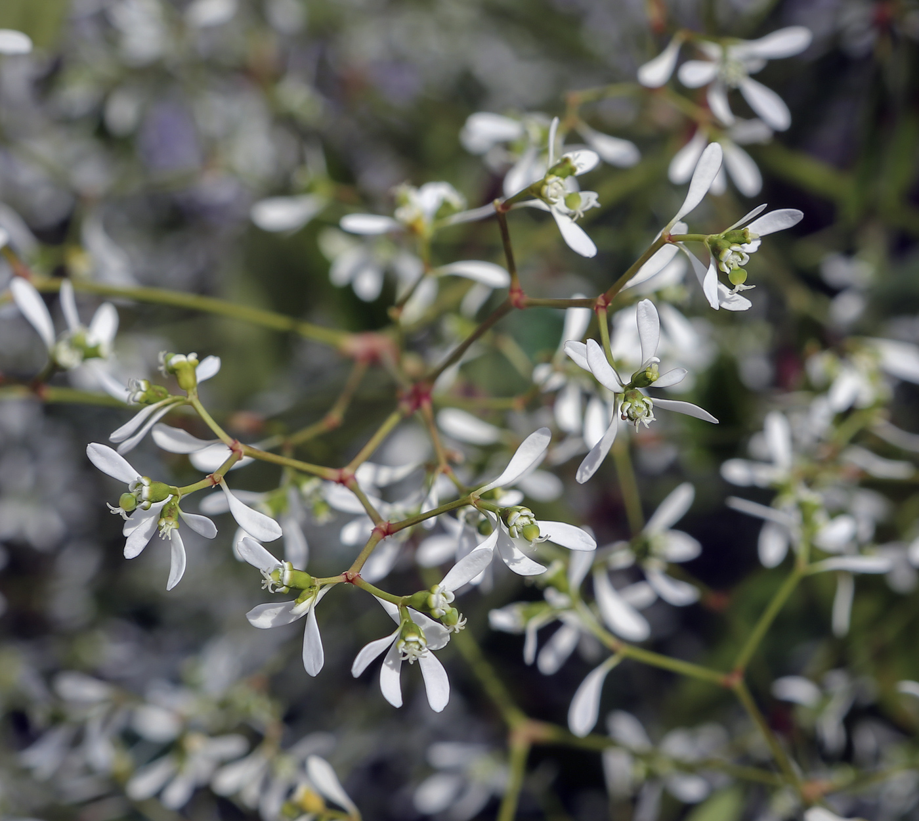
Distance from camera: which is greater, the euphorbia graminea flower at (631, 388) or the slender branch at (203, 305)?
the slender branch
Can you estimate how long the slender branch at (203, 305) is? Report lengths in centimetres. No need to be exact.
approx. 3 cm
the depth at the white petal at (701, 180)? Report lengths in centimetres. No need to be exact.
approx. 9 cm
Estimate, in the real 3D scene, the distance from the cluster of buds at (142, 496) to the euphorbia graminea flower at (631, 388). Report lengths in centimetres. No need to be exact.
approx. 4 cm
